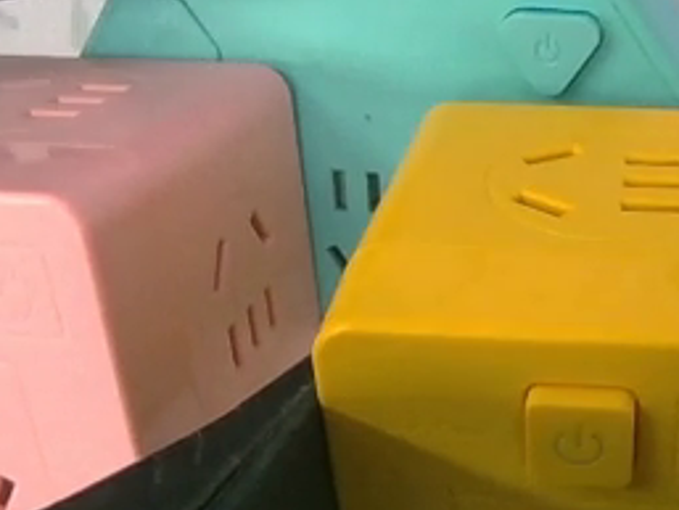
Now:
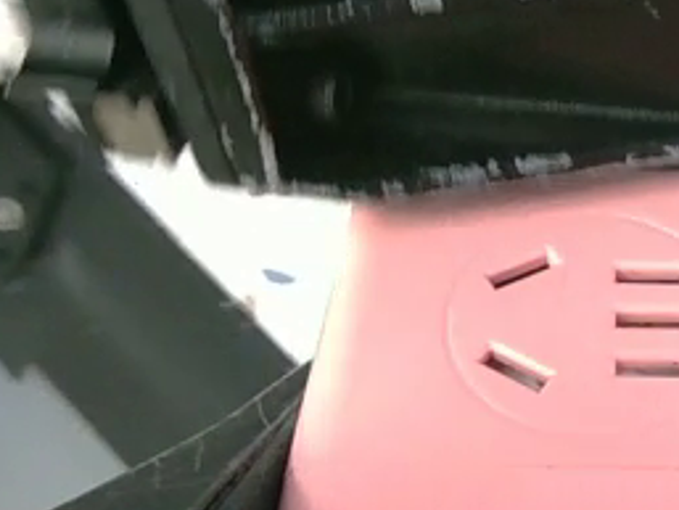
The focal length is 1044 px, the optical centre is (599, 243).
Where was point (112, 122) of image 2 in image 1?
out of view
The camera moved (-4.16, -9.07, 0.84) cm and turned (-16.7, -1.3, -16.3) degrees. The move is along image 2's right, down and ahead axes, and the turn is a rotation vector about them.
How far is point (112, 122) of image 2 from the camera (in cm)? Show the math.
In image 1: out of view, so can't triangulate
Depth by eye ≈ 10.8 cm
